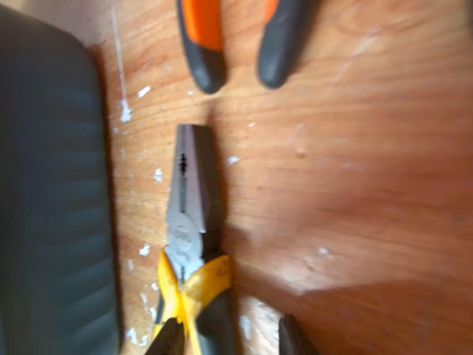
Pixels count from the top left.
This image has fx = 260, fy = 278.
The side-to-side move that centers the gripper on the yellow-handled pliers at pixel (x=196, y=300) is 1.5 centimeters left.
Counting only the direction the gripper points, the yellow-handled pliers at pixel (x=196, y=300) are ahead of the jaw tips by 1.0 centimeters.
